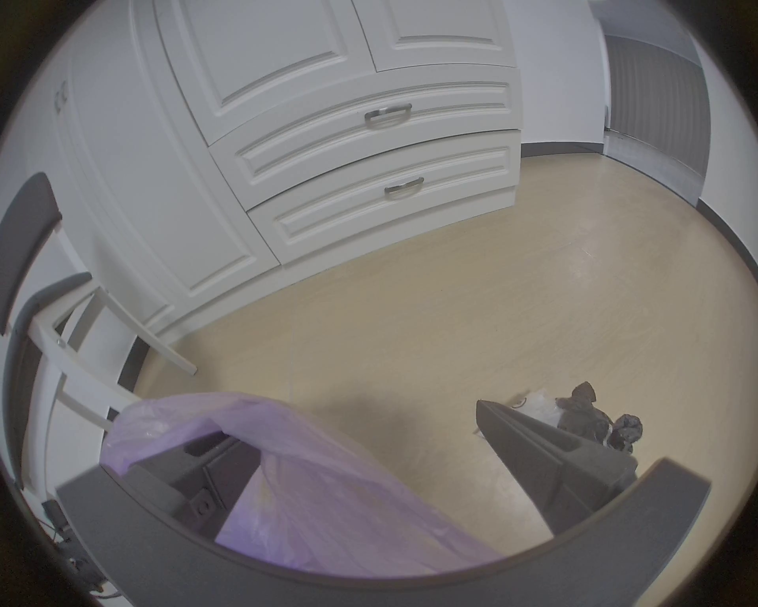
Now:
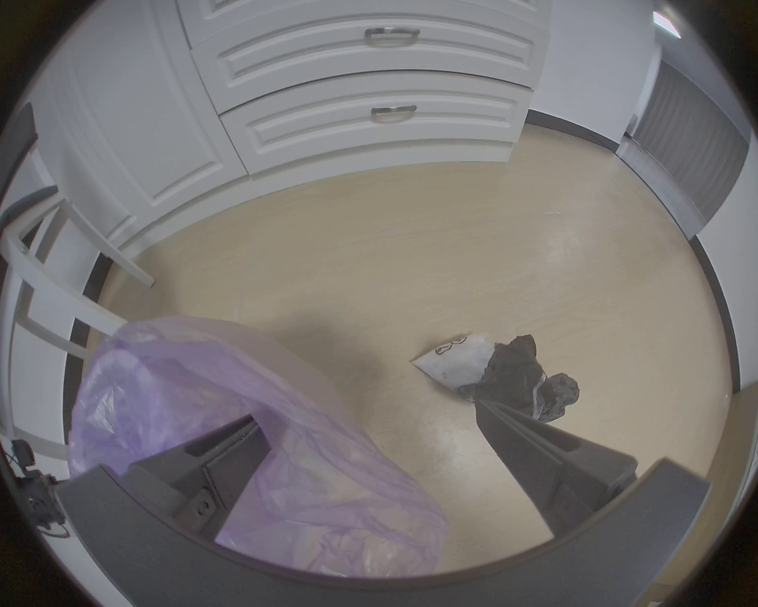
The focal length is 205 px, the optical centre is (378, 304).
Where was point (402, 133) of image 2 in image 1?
[415, 205]
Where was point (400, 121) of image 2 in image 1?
[412, 194]
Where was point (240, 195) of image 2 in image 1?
[274, 284]
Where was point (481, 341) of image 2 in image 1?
[541, 399]
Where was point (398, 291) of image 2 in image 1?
[449, 363]
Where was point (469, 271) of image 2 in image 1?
[511, 328]
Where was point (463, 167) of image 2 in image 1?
[476, 222]
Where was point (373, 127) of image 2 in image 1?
[388, 205]
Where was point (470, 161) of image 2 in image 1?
[481, 214]
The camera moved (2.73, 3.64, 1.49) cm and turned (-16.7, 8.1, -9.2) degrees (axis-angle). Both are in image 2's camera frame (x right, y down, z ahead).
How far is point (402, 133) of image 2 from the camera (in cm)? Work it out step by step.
Same point in image 1: (415, 205)
Lens distortion: too large to triangulate
Estimated depth ≈ 43.2 cm
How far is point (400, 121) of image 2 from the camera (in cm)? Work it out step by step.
Same point in image 1: (412, 194)
Lens distortion: too large to triangulate
Estimated depth ≈ 40.2 cm
